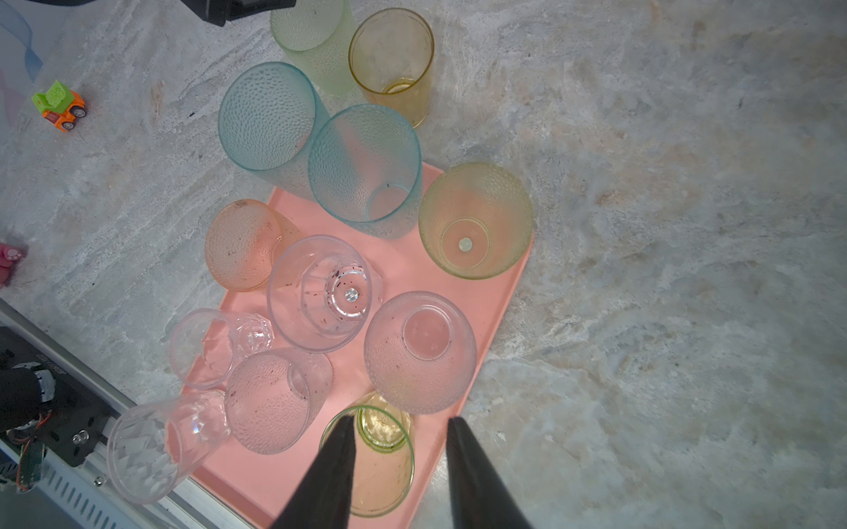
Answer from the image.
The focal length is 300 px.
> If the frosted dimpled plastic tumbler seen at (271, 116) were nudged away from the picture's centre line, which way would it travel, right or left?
left
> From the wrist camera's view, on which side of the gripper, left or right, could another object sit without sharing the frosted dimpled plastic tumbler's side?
right
